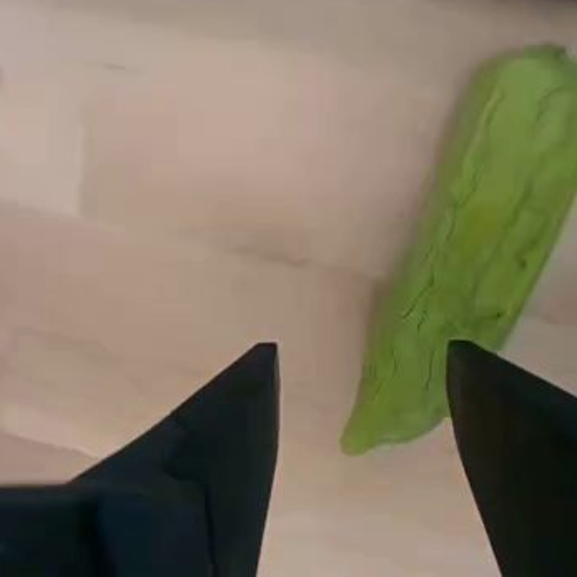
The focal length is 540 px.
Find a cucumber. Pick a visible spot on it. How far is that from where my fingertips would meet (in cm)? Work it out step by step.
Where the fingertips would meet: at (363, 371), depth: about 10.9 cm
Cucumber: at (486, 236), depth: about 14.5 cm
Ahead = object depth - fingertip depth = 14.5 - 10.9 = 3.6 cm
Right of the fingertips: about 3.7 cm
Down from the fingertips: about -3.0 cm
Distance = sqrt(ahead^2 + right^2 + down^2) = sqrt(3.6^2 + 3.7^2 + (-3.0)^2) = 6.0 cm
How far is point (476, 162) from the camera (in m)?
0.143
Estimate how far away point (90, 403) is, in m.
0.204
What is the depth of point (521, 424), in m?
0.075
